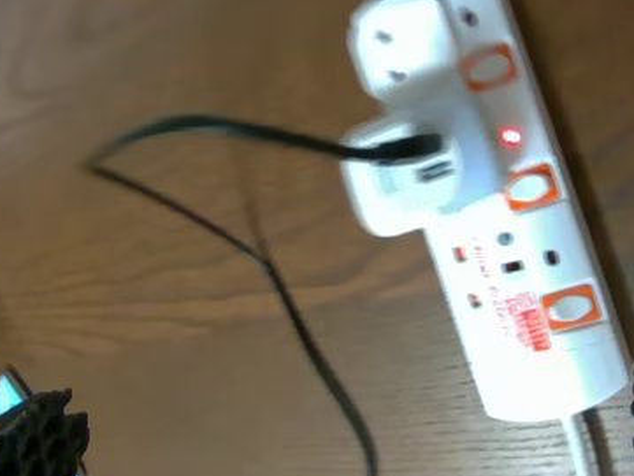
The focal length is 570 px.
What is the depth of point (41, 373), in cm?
55.8
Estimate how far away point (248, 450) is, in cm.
40.7
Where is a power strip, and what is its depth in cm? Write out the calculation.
Location: (441, 64)
Edge pixels: (378, 235), (566, 170)
Size in pixels = sqrt((566 - 378)**2 + (235 - 170)**2) = 199 px
True size ~ 8.5 cm
Distance from the camera = focal length * true size / size in pixels = 570 * 8.5 / 199 = 24.3 cm
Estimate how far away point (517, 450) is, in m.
0.29
